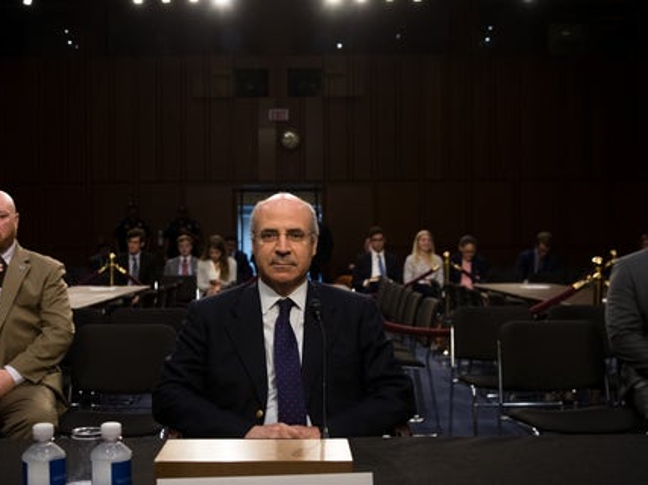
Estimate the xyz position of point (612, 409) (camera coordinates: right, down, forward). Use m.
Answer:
(1.32, 0.77, 3.72)

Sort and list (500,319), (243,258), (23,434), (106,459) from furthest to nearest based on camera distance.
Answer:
(243,258) → (500,319) → (23,434) → (106,459)

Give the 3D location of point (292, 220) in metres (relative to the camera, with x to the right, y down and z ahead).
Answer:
(-0.10, -0.07, 2.44)

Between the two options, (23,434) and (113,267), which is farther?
(113,267)

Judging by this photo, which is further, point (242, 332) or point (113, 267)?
point (113, 267)

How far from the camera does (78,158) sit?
594 inches

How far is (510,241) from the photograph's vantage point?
1521cm

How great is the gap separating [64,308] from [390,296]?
15.3ft

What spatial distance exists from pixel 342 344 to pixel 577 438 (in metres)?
0.76

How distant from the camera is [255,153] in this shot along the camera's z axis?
15151mm

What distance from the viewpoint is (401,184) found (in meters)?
15.2

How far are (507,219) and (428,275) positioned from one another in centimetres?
615

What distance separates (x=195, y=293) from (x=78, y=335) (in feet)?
18.5

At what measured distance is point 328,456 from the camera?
1.37 meters

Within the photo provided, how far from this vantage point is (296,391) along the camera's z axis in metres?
2.36

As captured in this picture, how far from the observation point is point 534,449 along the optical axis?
6.34ft

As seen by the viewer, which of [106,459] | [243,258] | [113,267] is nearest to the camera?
[106,459]

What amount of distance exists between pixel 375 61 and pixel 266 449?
14307mm

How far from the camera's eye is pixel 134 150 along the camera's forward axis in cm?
1511

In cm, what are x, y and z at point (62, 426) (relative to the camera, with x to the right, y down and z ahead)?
(-112, 79, 345)

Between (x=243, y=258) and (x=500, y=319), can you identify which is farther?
(x=243, y=258)

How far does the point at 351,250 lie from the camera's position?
15160 millimetres

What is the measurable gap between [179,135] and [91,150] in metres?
1.68
